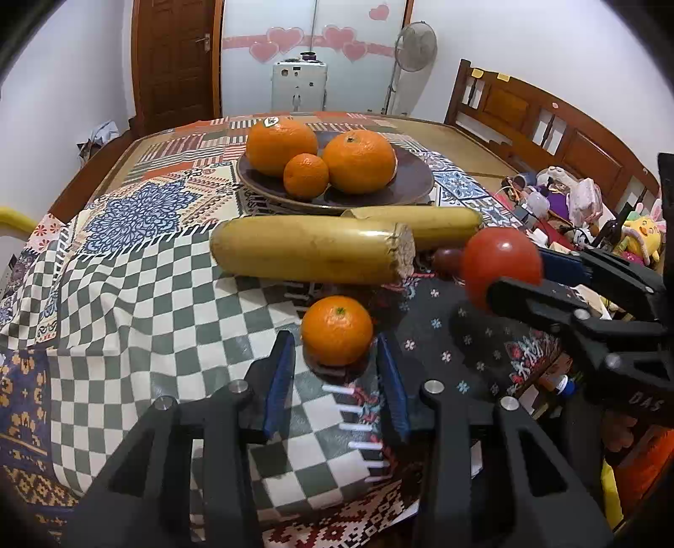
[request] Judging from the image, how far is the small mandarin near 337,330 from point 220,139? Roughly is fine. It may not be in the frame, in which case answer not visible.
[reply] 980 mm
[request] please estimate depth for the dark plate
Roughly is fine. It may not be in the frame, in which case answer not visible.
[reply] 240 mm
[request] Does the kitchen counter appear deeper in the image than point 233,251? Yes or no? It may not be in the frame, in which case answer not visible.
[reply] not visible
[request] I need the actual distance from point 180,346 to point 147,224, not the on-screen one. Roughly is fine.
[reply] 141 mm
